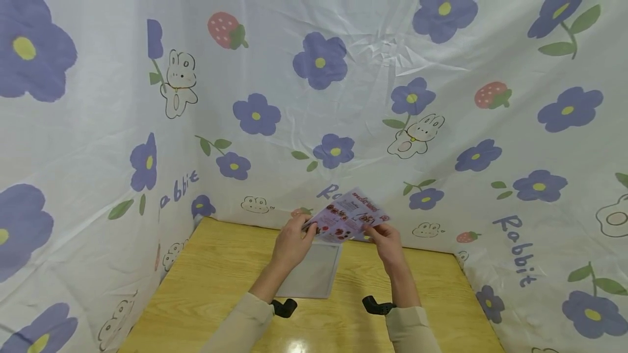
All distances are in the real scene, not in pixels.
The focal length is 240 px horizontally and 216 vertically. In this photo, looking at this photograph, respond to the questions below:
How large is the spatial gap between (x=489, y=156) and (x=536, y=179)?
17.0 centimetres

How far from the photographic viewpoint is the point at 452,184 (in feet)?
2.44

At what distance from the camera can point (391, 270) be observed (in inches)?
20.93

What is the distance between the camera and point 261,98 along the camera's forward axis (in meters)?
0.57

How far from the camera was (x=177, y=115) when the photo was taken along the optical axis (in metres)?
0.57

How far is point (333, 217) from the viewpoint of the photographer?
1.926 feet

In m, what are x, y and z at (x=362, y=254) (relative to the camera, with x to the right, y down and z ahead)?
(0.149, 0.319, 0.881)

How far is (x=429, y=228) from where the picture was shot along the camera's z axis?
86.7 centimetres

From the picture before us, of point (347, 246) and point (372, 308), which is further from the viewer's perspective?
point (347, 246)

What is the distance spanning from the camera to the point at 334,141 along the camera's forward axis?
636 millimetres

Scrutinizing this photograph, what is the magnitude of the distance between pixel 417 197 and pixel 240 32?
680 mm

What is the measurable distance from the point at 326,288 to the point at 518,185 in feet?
2.17

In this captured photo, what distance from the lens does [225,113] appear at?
0.61 metres

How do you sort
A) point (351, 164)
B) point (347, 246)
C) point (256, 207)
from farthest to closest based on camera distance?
1. point (347, 246)
2. point (256, 207)
3. point (351, 164)

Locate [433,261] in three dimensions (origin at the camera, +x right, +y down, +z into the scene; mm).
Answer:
(431, 364, 931)

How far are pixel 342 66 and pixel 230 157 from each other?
16.03 inches

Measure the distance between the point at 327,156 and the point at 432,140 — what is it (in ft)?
0.95

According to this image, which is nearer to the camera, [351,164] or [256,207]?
[351,164]

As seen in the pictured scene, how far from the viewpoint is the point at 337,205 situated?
57.0cm

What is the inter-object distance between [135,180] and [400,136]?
588 mm

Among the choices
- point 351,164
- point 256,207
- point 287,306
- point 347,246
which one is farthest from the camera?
point 347,246

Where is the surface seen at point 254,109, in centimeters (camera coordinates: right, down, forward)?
(-16.7, -18.4, 59.1)
